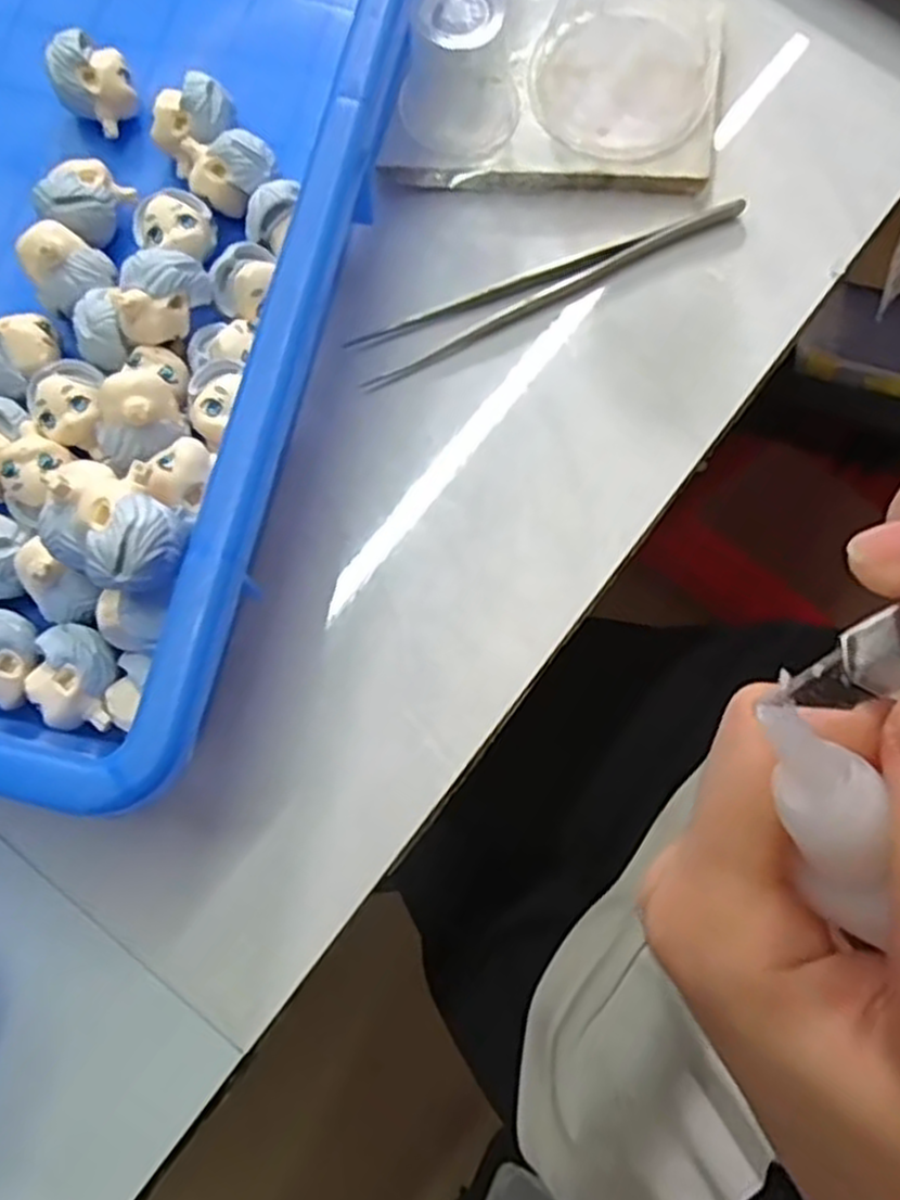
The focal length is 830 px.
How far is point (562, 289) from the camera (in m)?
0.263
